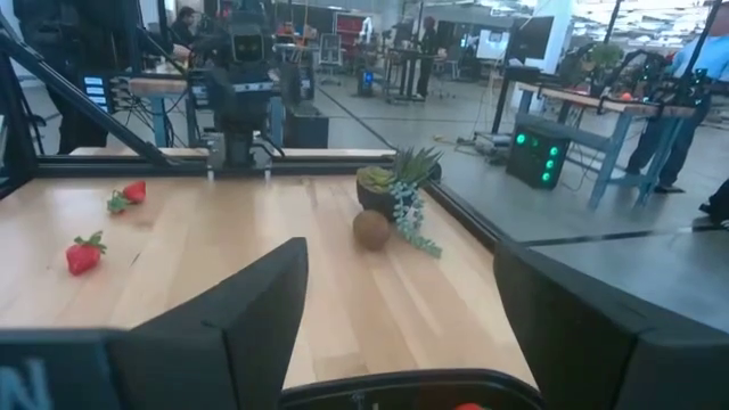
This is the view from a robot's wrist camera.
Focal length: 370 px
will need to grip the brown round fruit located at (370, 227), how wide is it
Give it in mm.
For the brown round fruit located at (370, 227), the width is 52 millimeters.

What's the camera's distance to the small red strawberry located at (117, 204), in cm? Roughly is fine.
The small red strawberry located at (117, 204) appears at a camera distance of 55 centimeters.

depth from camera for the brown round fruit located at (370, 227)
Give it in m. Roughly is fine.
From where the picture was taken, the brown round fruit located at (370, 227) is about 0.52 meters away.

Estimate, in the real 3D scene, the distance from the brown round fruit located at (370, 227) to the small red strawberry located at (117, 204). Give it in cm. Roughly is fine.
A string stretched from the brown round fruit located at (370, 227) to the small red strawberry located at (117, 204) would measure 38 centimeters.

